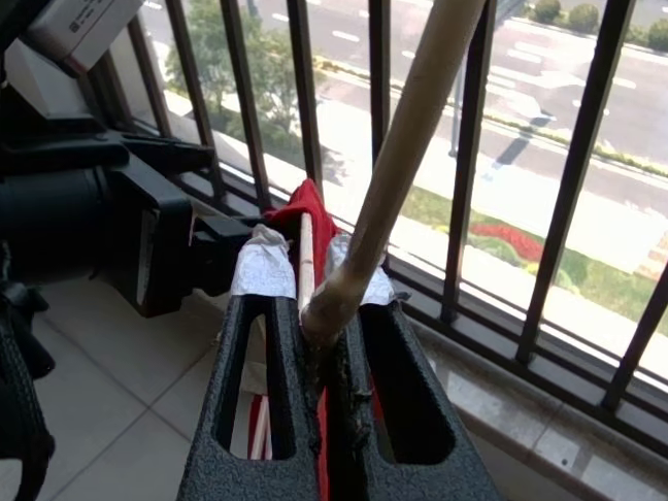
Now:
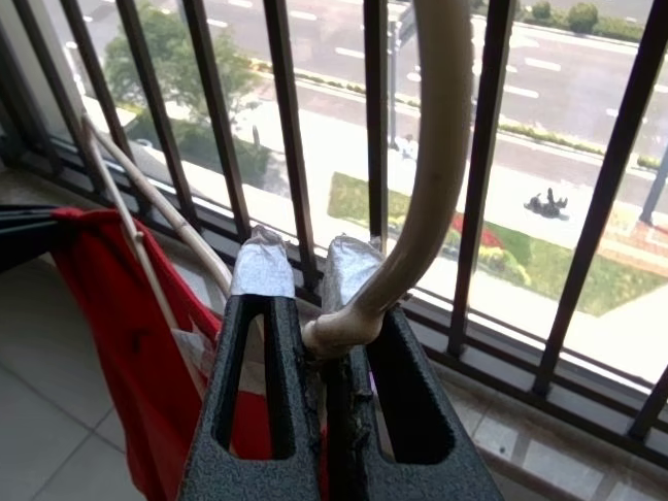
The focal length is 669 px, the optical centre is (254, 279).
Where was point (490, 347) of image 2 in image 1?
[560, 359]
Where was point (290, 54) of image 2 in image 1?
[386, 56]
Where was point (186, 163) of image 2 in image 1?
[266, 154]
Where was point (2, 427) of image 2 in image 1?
[62, 395]
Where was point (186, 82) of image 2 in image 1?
[276, 74]
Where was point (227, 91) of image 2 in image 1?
[318, 85]
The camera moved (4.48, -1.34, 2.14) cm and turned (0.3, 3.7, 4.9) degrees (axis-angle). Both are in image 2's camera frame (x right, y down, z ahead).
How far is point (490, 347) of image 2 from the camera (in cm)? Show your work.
In image 1: (560, 359)
Lens distortion: small
Without the rotation = (560, 359) rotated by (-0.3, -3.7, -4.9) degrees = (515, 336)
Disparity in x = 515 − 490 = 25 px
Pixels from centre = 515 − 254 = 261 px
Depth = (focal length × move right − pixels from centre × move ahead) / disparity = (669 × 4.48 − 261 × 2.14) / 25 = (2997.12 − 558.54) / 25 = 2438.58 / 25 = 97.5 cm
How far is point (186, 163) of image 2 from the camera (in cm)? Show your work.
In image 1: (266, 154)
Lens distortion: small
Without the rotation = (266, 154) rotated by (-0.3, -3.7, -4.9) degrees = (212, 159)
Disparity in x = 212 − 186 = 26 px
Pixels from centre = 212 − 254 = -42 px
Depth = (focal length × move right − pixels from centre × move ahead) / disparity = (669 × 4.48 − (-42) × 2.14) / 26 = (2997.12 − (-89.88)) / 26 = 3087 / 26 = 118.7 cm
